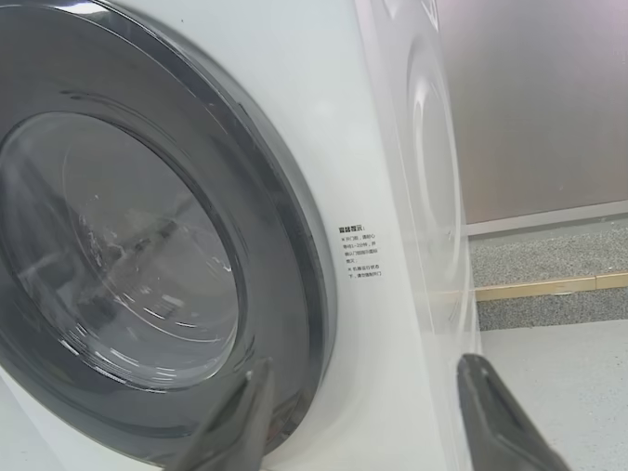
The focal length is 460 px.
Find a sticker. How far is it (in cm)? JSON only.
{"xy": [359, 241], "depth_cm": 39.9}
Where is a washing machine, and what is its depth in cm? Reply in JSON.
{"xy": [152, 138], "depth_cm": 38.7}
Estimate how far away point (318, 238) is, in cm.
38.7
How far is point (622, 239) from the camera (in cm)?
116.3
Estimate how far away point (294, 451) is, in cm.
54.8
